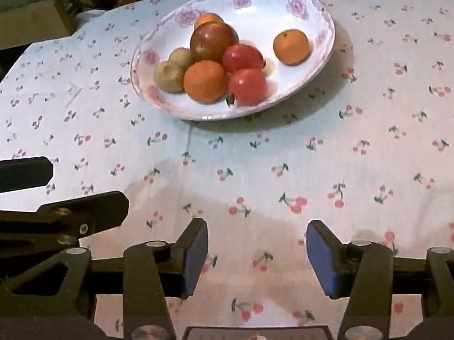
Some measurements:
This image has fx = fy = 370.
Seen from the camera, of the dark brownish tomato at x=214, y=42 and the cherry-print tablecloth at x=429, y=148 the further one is the dark brownish tomato.
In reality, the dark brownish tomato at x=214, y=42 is 4.2 centimetres wide.
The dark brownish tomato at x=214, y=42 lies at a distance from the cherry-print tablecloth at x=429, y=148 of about 19.1 centimetres.
